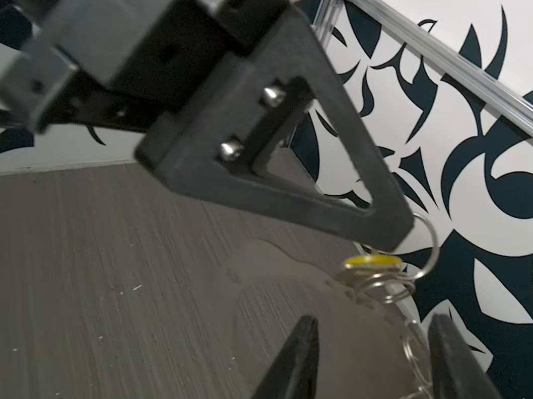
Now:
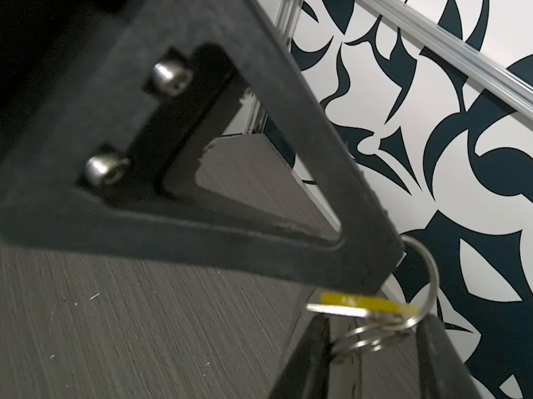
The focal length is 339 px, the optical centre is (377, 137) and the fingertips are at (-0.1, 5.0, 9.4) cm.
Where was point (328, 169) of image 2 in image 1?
[365, 161]
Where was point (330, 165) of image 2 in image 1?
[367, 158]
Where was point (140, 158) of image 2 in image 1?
[247, 147]
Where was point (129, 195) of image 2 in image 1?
[237, 170]
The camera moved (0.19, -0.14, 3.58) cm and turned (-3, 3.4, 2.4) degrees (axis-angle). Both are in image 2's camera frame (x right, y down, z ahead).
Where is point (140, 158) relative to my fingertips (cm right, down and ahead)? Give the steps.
In image 1: (247, 147)
Lens distortion: small
Without the rotation = (247, 147) rotated by (3, -3.4, -2.4) degrees = (224, 135)
Disparity in x = 224 - 140 = 84 px
Pixels from centre = 224 - 377 = -153 px
Depth = (focal length × move right - pixels from centre × move ahead) / disparity = (339 × 0.19 - (-153) × 3.58) / 84 = (64.41 - (-547.74)) / 84 = 612.15 / 84 = 7.3 cm
Right of the camera = (x - centre x) × depth / focal length = (140 - 377) × 7.3 / 339 = -5.1 cm
Down from the camera = (y - centre y) × depth / focal length = (158 - 137) × 7.3 / 339 = 0.5 cm
From the fingertips = (right, down, depth) - fingertips = (-5.1, 0.5, 7.3) - (-0.1, 5.0, 9.4) = (-5.0, -4.5, -2.1) cm
If I closed now, would that point be between the fingertips? no
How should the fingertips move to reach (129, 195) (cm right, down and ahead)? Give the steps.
In image 1: (237, 170)
Lens distortion: small
Without the rotation = (237, 170) rotated by (3, -3.4, -2.4) degrees = (215, 159)
Disparity in x = 215 - 129 = 86 px
Pixels from centre = 215 - 377 = -162 px
Depth = (focal length × move right - pixels from centre × move ahead) / disparity = (339 × 0.19 - (-162) × 3.58) / 86 = (64.41 - (-579.96)) / 86 = 644.37 / 86 = 7.5 cm
Right of the camera = (x - centre x) × depth / focal length = (129 - 377) × 7.5 / 339 = -5.5 cm
Down from the camera = (y - centre y) × depth / focal length = (195 - 137) × 7.5 / 339 = 1.3 cm
From the fingertips = (right, down, depth) - fingertips = (-5.5, 1.3, 7.5) - (-0.1, 5.0, 9.4) = (-5.4, -3.7, -1.9) cm
If I closed now, would that point be between the fingertips? no
